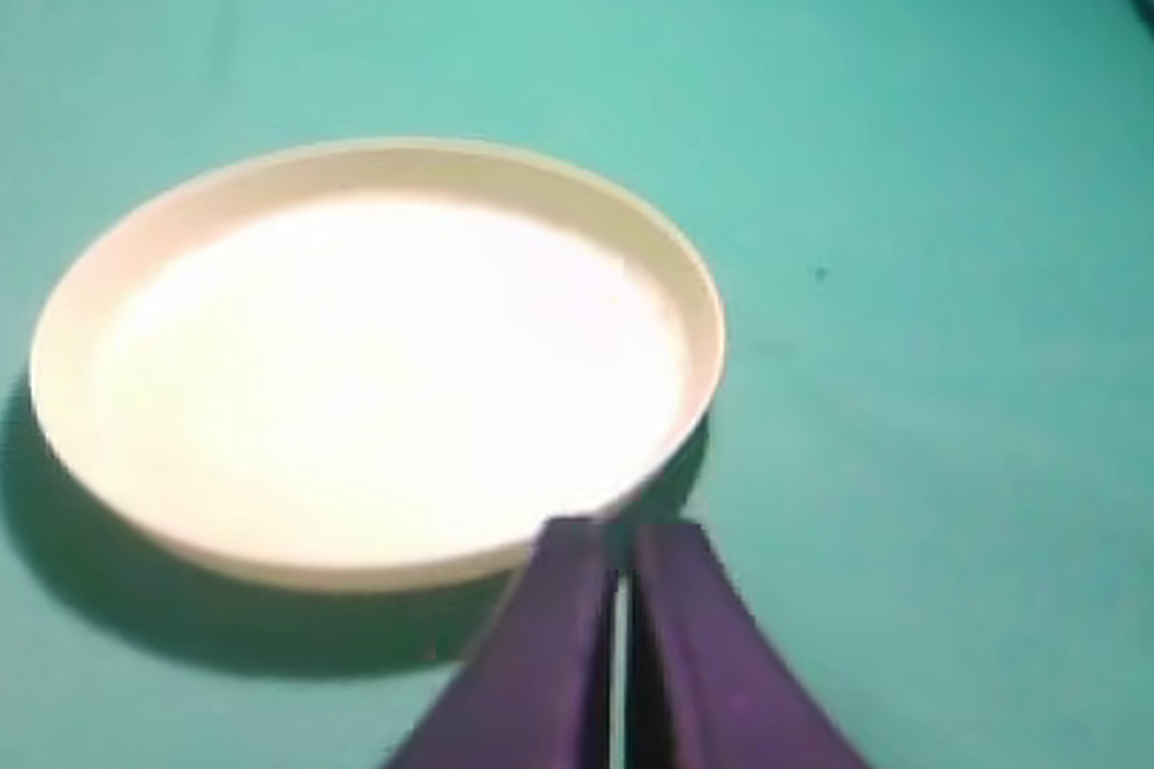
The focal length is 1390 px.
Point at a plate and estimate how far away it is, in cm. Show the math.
Pixel: (349, 363)
Endpoints: (32, 365), (722, 365)
Apparent span = 722 - 32 = 690 px
True span ≈ 18.1 cm
Depth = focal length * true span / apparent span = 1390 * 18.1 / 690 = 36.5 cm
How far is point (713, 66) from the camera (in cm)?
54.7
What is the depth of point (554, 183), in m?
0.454
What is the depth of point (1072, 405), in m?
0.398
